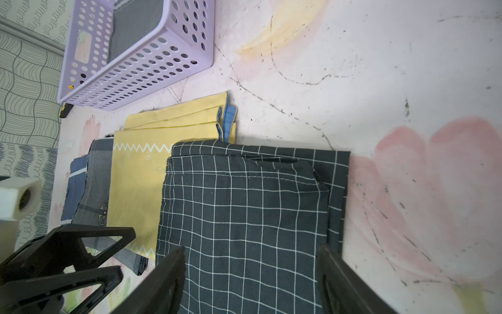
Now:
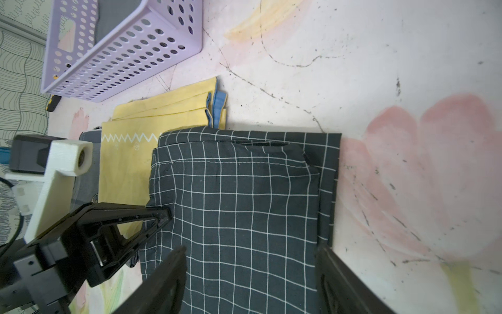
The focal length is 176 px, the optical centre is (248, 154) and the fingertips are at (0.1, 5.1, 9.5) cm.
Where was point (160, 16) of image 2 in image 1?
[176, 35]
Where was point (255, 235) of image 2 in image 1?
[264, 248]
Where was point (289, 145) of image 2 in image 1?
[299, 162]
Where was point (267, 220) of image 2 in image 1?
[276, 235]
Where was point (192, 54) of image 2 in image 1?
[203, 68]
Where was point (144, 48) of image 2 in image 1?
[158, 62]
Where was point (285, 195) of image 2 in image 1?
[294, 210]
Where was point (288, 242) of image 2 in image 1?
[297, 257]
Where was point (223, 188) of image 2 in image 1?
[233, 201]
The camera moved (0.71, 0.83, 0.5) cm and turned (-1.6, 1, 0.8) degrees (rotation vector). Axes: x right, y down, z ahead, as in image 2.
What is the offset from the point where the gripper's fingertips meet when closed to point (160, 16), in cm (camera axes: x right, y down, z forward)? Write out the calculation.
Match in image 1: (176, 35)
Lens distortion: small
With the camera's turn undone = (176, 35) rotated by (1.6, -1, -0.8) degrees = (169, 28)
Shift in y = 28 - 16 = 12 px
Pixels from centre = 28 - 154 = -126 px
Depth = (focal length * move down - pixels from centre * move ahead) / shift = (176 * 0.83 - (-126) * 0.5) / 12 = (146.08 - (-63)) / 12 = 209.08 / 12 = 17.4 cm
Right of the camera ≈ -8.7 cm
Down from the camera ≈ -12.7 cm
Offset = (right, down, depth) - fingertips = (-8.7, -12.7, 17.4) - (0.1, 5.1, 9.5) = (-8.8, -17.8, 7.9) cm
Between the fingers? no
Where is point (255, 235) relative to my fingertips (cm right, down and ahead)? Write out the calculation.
Match in image 1: (264, 248)
Lens distortion: small
With the camera's turn undone = (264, 248) rotated by (1.6, -1, -0.8) degrees = (262, 241)
Shift in x = 262 - 255 = 7 px, too small to triangulate
Depth ≈ 16.9 cm
Right of the camera ≈ 0.6 cm
Down from the camera ≈ 7.2 cm
Offset = (right, down, depth) - fingertips = (0.6, 7.2, 16.9) - (0.1, 5.1, 9.5) = (0.5, 2.1, 7.4) cm
Between the fingers? no
